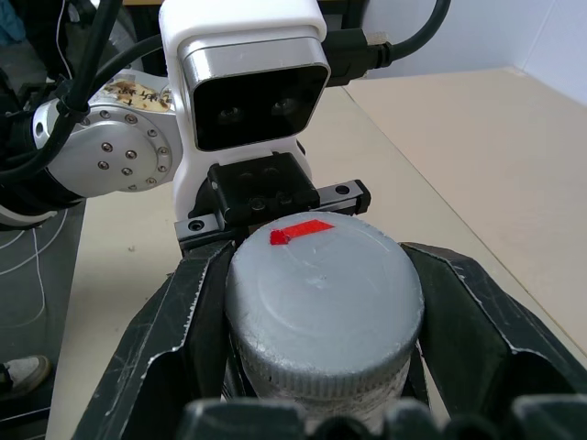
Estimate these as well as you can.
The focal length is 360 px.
measured depth of the spot at <57, 121> ... 5.8 inches.
measured depth of the lid @ <321, 302> ... 3.2 inches.
measured depth of the spot at <296, 366> ... 2.8 inches.
measured depth of the spot at <182, 114> ... 4.6 inches.
